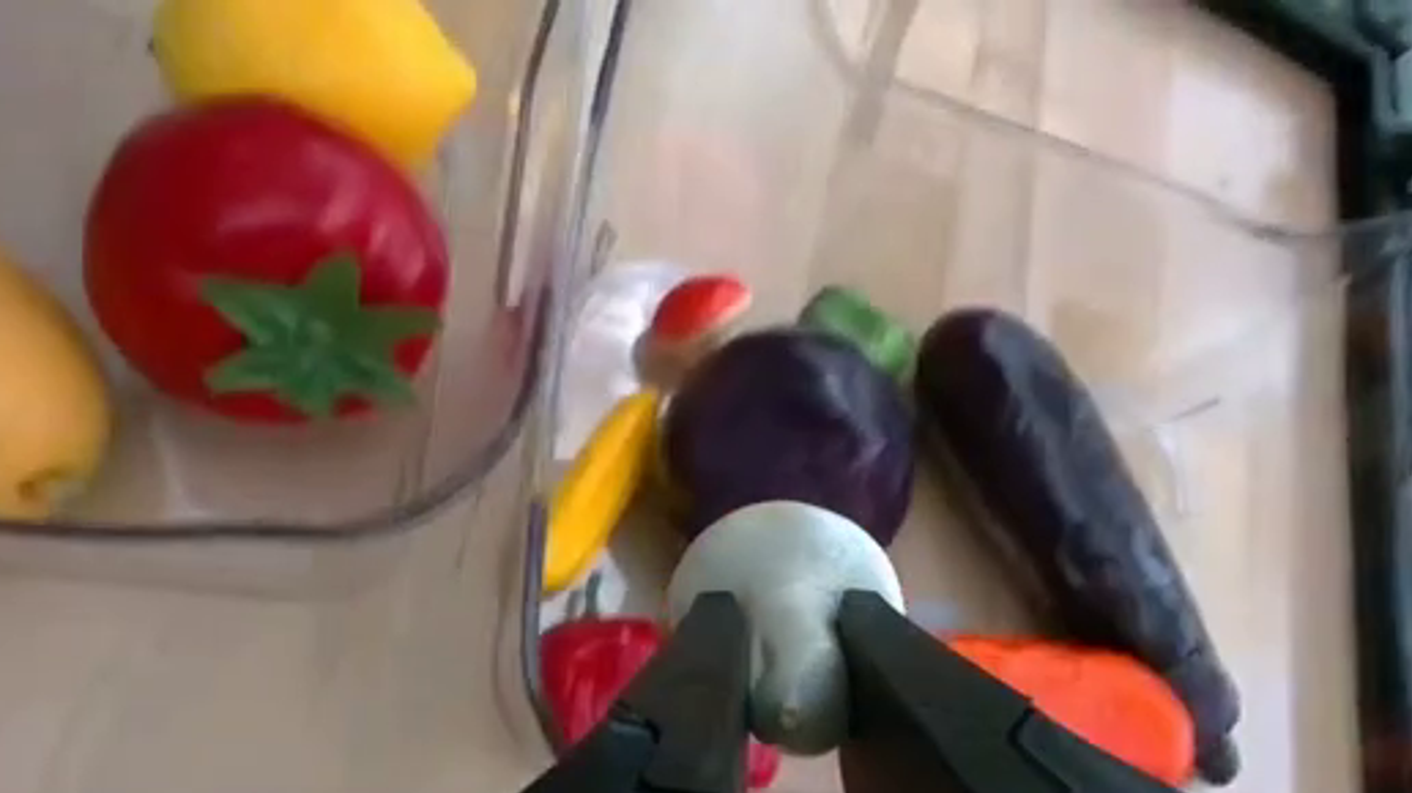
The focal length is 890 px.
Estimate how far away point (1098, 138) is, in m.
0.36
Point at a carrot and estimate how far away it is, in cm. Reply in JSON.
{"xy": [1093, 687], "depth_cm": 24.3}
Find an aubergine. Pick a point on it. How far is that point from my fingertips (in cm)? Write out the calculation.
Where the fingertips would meet: at (779, 647), depth ≈ 10.9 cm
Aubergine: at (1013, 419), depth ≈ 25.4 cm
Forward = object depth − fingertip depth = 25.4 − 10.9 = 14.5 cm
Right of the fingertips ≈ 8.1 cm
Down from the fingertips ≈ -4.0 cm
Distance = √(forward² + right² + down²) = √(14.5² + 8.1² + (-4.0)²) = 17.1 cm
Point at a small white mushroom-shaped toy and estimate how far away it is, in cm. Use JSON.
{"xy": [789, 556], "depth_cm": 11.4}
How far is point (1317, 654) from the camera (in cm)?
32.3
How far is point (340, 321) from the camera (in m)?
0.17
